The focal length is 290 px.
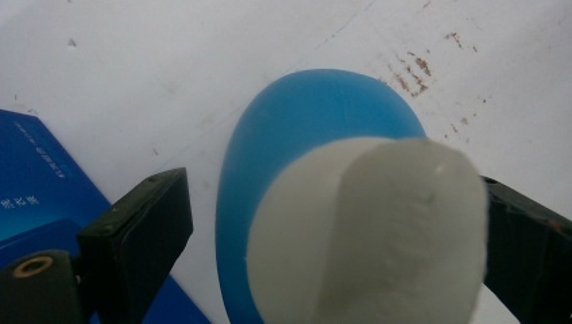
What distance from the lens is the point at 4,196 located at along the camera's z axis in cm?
14.5

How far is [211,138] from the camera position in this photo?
0.223m

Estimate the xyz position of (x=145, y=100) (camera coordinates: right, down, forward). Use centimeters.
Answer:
(-10.7, -4.7, 22.0)

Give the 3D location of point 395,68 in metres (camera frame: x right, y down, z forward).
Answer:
(0.085, -0.073, 0.227)

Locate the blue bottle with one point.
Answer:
(297, 135)

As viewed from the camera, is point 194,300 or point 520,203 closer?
point 520,203

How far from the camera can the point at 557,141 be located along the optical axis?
0.235 metres

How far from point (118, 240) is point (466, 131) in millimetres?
250

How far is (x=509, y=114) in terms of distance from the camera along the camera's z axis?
0.762 ft

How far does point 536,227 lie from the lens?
64 mm

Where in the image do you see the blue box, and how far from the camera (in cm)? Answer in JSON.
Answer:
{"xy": [41, 182], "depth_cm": 17.2}

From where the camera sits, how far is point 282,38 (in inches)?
8.77

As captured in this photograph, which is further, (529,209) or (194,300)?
(194,300)

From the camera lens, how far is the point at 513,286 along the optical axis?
2.75 inches

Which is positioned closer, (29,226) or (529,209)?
(529,209)

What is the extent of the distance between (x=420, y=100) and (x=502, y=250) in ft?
0.586

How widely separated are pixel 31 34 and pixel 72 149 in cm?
8.9

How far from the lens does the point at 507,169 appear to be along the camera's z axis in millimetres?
234

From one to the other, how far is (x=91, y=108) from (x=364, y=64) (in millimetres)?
211
